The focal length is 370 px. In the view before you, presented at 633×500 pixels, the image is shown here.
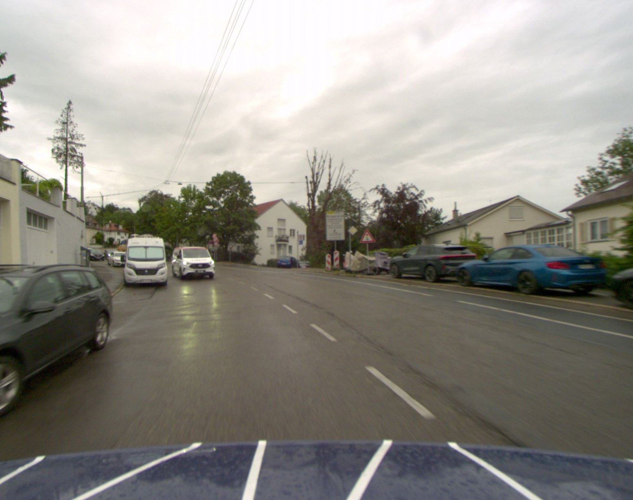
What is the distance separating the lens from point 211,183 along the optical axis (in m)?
49.8

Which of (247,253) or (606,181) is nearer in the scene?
(606,181)

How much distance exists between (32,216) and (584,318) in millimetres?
16360

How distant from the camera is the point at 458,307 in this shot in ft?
34.4

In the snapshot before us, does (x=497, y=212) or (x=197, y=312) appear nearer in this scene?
(x=197, y=312)

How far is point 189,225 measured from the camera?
191 feet

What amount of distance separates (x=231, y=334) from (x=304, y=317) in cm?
229

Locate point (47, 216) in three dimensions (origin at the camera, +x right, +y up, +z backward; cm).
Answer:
(-1023, 130, -1269)

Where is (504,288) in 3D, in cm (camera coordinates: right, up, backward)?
(548, -117, -1209)

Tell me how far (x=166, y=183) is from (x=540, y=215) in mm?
35738

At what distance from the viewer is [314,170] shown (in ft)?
124

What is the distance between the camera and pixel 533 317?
920cm

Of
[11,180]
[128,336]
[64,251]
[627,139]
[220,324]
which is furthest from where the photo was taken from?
[627,139]

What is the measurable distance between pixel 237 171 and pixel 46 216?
125 ft

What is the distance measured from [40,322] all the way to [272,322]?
212 inches

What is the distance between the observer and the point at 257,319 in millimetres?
9051

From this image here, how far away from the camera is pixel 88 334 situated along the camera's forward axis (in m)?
5.30

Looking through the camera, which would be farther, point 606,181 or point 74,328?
point 606,181

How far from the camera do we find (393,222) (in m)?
47.3

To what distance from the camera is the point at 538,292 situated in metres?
11.0

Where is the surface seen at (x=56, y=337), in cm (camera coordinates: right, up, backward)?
(-334, -112, -428)

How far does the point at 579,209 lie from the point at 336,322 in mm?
25772

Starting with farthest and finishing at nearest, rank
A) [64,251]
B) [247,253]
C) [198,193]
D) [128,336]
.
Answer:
[198,193] > [247,253] > [64,251] > [128,336]
